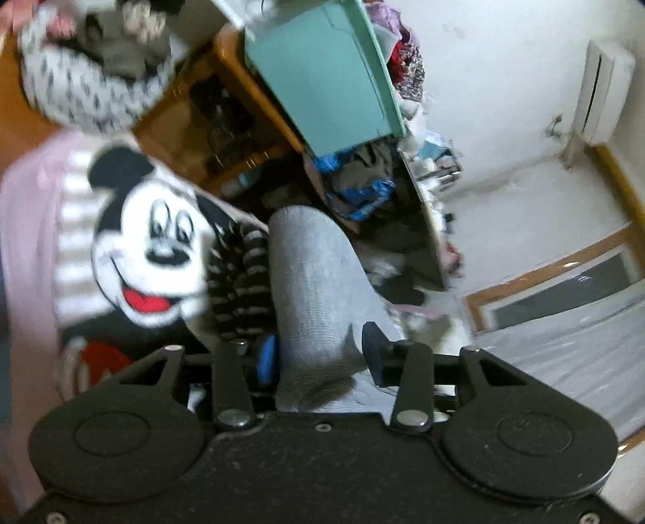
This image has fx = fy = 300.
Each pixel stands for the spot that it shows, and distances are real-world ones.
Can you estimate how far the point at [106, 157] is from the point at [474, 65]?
Best guess: 147.7 cm.
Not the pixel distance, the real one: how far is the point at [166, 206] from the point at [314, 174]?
Estimated: 73.9 cm.
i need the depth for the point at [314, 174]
It's about 91.4 cm away.
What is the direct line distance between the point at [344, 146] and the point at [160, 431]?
Approximately 89.4 cm.
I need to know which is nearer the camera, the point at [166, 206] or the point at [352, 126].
It's the point at [166, 206].
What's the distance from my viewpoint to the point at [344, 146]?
85.5 cm from the camera.
